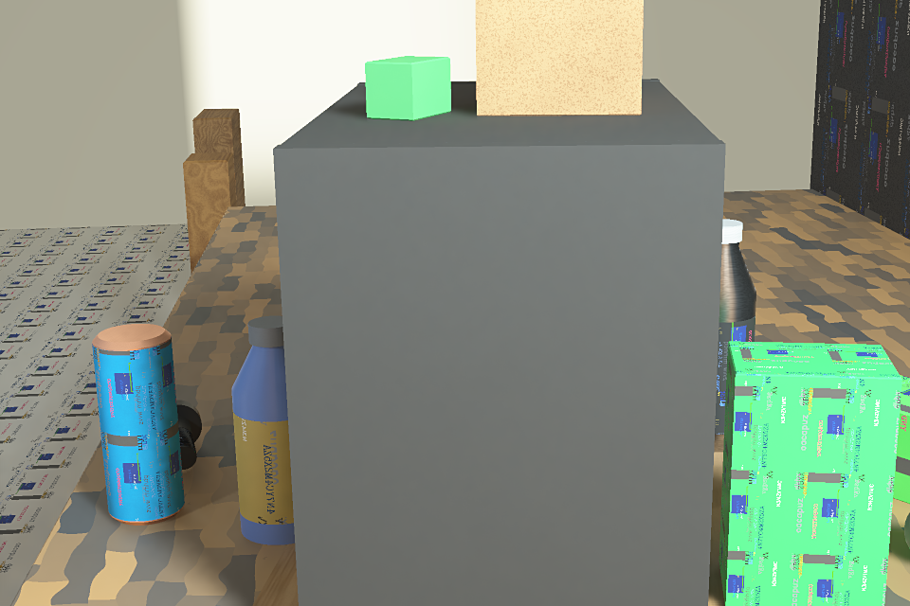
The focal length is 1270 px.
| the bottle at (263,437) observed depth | 32.9 inches |
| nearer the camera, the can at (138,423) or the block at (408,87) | the block |
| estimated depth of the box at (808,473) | 28.7 inches |
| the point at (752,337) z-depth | 38.8 inches |
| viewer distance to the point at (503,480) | 26.7 inches |
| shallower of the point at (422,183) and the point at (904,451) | the point at (422,183) |
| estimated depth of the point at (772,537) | 29.2 inches |
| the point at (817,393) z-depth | 28.2 inches |
